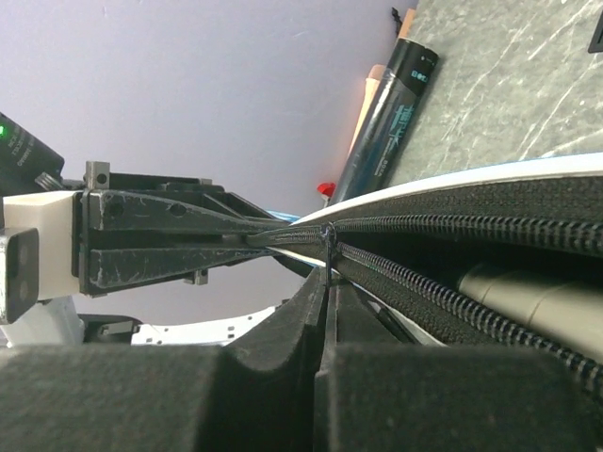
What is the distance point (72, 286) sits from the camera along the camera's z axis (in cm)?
25.0

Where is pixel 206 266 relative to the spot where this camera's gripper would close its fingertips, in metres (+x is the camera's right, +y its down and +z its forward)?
(-0.070, 0.007, 0.116)

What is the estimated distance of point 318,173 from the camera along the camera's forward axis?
31.62 inches

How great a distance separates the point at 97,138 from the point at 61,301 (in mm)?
343

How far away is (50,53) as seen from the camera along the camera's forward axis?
61.8 centimetres

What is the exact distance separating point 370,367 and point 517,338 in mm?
55

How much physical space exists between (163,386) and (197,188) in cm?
27.4

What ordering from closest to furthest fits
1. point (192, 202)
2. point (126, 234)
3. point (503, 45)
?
point (126, 234), point (192, 202), point (503, 45)

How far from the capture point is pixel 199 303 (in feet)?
2.703

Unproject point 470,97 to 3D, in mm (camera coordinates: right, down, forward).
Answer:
(225, -171, 521)

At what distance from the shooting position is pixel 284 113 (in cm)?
74.3

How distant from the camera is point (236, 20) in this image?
0.670 meters

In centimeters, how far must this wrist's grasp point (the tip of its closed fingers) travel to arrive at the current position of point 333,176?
67.7

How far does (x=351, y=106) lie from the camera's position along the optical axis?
77.6 centimetres

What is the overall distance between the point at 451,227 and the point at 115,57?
67.9cm

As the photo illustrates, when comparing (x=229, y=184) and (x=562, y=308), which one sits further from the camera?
(x=229, y=184)

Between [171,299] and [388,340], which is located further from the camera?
[171,299]

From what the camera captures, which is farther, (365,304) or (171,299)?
(171,299)

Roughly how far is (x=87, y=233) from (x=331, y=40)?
2.008 feet

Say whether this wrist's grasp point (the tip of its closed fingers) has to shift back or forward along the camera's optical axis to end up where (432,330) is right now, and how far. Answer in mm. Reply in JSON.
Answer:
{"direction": "back", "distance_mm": 57}

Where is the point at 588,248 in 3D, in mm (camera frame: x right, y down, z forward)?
(49, 4, 64)

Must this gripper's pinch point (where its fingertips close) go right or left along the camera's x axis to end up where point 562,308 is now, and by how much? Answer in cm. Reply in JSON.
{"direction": "right", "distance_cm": 3.9}

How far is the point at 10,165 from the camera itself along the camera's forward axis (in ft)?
0.900

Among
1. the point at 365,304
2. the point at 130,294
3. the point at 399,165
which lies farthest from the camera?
the point at 130,294

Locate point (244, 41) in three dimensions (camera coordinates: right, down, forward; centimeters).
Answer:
(-9.2, -30.4, 68.5)

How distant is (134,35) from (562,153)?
0.609 meters

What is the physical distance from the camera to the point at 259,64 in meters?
0.703
